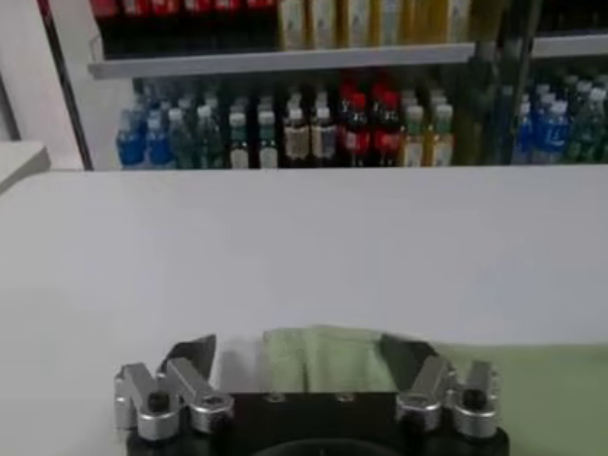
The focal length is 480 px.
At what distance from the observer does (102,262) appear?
0.290 m

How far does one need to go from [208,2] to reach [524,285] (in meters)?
1.035

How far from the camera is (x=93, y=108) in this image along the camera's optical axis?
4.591ft

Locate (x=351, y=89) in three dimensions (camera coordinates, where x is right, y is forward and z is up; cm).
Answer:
(12.1, 124.2, 35.5)

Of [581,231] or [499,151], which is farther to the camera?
[499,151]

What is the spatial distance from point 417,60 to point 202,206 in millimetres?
917

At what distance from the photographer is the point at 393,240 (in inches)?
11.97

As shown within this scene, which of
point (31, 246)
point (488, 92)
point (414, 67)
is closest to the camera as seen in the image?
point (31, 246)

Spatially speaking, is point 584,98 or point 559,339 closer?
point 559,339

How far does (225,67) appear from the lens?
1.117m

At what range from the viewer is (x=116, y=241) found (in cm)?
30.9

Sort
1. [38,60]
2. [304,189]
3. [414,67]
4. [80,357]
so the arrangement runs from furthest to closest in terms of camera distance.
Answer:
[38,60]
[414,67]
[304,189]
[80,357]

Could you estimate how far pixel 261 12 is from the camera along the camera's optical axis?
1.097 m

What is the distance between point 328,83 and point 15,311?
120.8 centimetres

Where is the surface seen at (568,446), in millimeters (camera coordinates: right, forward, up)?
(101, 189, -84)

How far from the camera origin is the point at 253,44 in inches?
44.58

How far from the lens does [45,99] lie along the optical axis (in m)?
1.998

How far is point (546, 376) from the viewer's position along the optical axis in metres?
0.216

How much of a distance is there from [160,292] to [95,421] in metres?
0.084

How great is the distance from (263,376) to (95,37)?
118.5 centimetres

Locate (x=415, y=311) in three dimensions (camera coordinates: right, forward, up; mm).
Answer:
(57, 249, -43)

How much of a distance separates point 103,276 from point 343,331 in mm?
146

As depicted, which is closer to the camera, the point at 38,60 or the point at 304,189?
the point at 304,189
